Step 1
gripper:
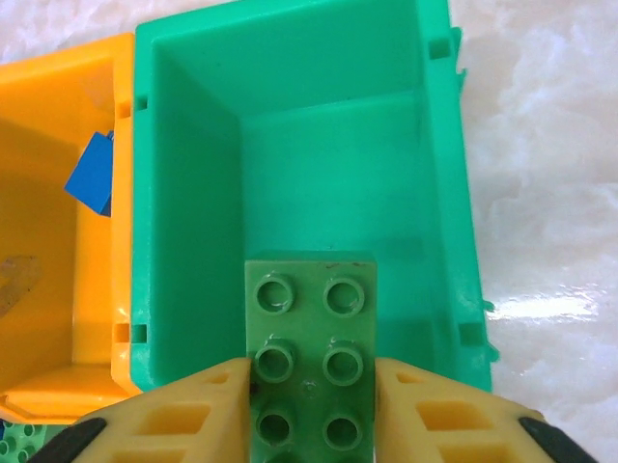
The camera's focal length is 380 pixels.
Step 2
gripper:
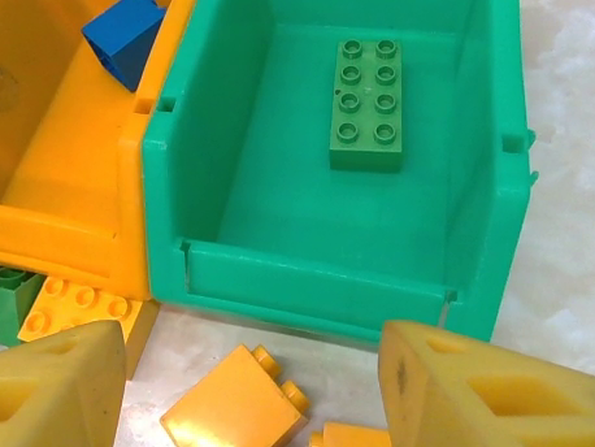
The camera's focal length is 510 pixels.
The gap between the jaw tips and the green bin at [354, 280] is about 3.5 inches.
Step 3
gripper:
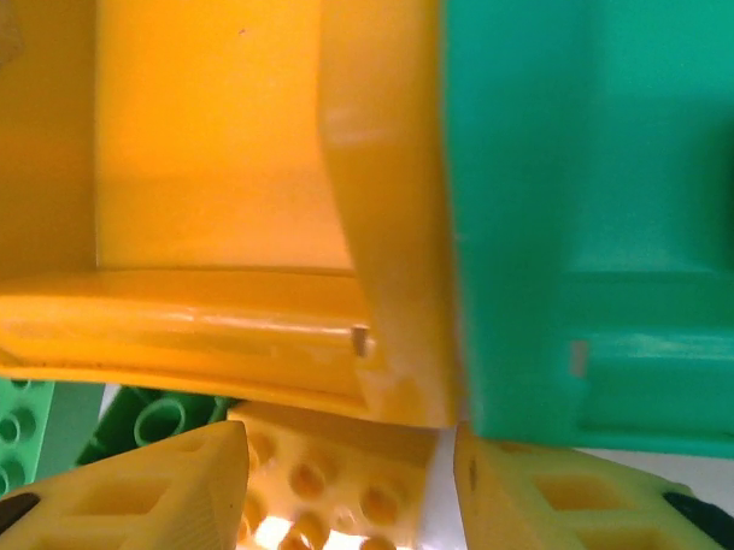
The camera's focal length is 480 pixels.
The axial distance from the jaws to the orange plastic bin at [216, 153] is 2.3 inches.
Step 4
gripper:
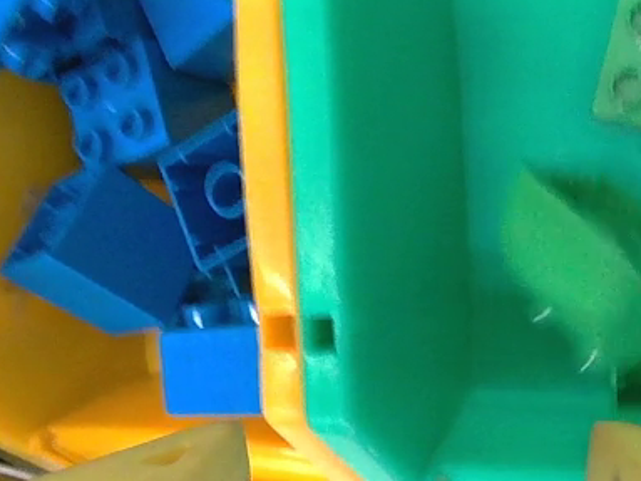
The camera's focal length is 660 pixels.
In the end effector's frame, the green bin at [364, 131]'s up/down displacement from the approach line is 1.2 inches up.
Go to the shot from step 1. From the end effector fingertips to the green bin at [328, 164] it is 5.3 inches.
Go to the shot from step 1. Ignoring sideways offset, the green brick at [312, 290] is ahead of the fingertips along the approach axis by 0.2 inches.
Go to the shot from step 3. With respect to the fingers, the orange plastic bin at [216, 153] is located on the left.
